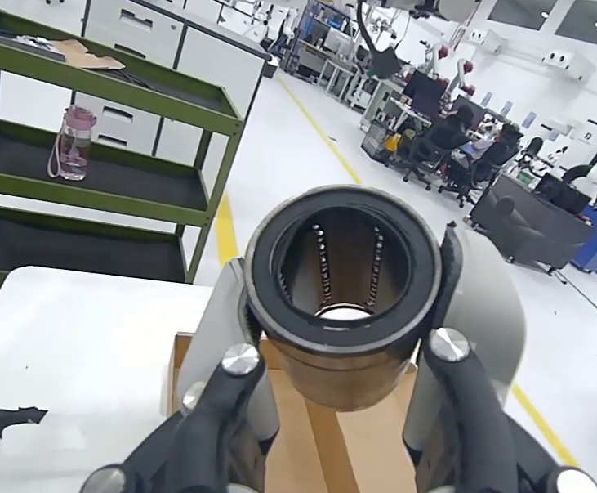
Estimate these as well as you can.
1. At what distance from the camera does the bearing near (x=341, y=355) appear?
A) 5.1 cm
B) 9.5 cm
B) 9.5 cm
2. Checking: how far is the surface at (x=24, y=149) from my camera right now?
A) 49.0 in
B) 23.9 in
A) 49.0 in
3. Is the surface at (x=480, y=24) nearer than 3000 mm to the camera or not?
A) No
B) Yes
A) No
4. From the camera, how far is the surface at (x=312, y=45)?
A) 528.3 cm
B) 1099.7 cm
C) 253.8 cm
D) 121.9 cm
A) 528.3 cm
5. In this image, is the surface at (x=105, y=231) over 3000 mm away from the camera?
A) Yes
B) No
B) No
